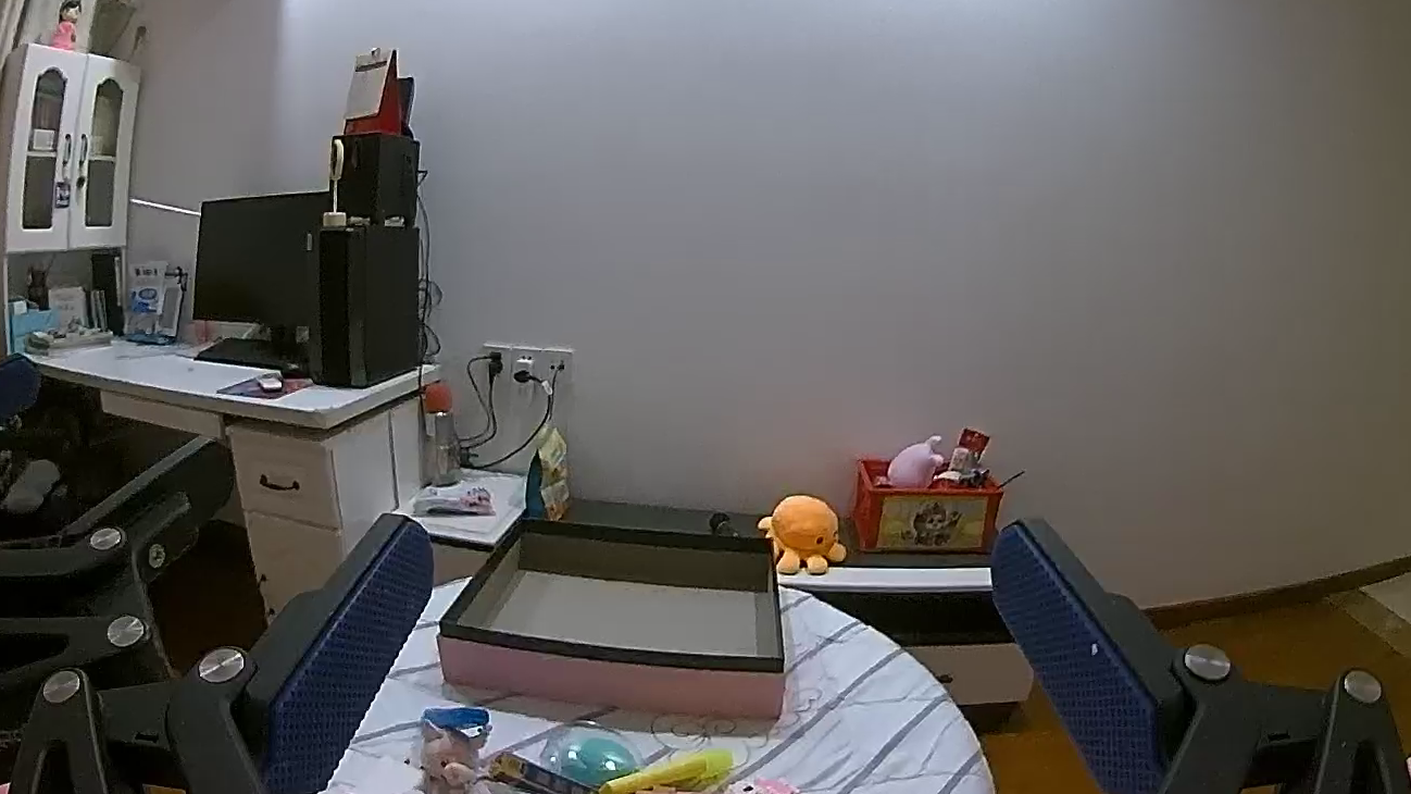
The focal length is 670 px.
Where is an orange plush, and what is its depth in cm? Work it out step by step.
Pixel: (802, 526)
Edges: (788, 497), (819, 573)
Apparent span = √((819 − 788)² + (573 − 497)²) = 82 px
Real span ≈ 17.8 cm
Depth = focal length × real span / apparent span = 670 × 17.8 / 82 = 145.4 cm
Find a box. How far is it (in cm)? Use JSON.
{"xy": [597, 615], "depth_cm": 60.6}
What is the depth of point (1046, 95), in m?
1.507
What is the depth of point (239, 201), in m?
1.543
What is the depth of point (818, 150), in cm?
156.9
